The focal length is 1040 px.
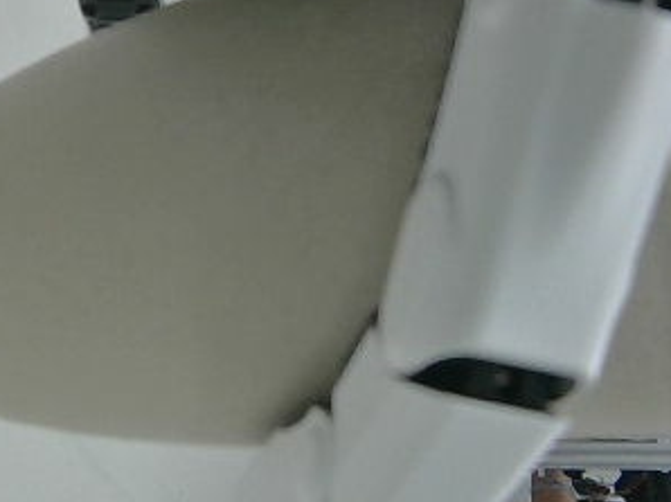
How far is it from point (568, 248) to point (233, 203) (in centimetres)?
4.1

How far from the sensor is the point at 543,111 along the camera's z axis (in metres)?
0.08

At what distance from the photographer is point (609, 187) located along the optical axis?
82mm

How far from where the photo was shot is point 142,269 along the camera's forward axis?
118 mm

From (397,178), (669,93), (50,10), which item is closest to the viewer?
(669,93)

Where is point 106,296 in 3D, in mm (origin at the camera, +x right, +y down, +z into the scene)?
(-26, 5, 120)

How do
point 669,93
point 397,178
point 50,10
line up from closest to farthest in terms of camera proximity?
point 669,93 → point 397,178 → point 50,10

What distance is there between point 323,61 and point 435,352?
0.04 m

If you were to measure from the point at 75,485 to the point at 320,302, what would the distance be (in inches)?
17.27

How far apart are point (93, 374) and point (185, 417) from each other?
1.2 centimetres

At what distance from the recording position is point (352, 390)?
0.10 meters

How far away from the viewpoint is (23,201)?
124mm

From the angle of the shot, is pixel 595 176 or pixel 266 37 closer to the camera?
pixel 595 176

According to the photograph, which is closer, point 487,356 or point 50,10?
point 487,356

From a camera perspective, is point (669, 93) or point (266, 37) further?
point (266, 37)

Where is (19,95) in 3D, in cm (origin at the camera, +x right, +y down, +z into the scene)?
(-4.1, -2.0, 13.0)

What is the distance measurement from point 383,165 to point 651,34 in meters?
0.04

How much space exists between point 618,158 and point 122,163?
59 mm

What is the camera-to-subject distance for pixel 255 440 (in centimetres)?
12.3

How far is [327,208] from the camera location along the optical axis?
4.32 inches

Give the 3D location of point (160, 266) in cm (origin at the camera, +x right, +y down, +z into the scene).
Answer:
(-2.0, 0.2, 11.7)

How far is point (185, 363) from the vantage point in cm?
11.8

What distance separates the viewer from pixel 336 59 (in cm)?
11.1
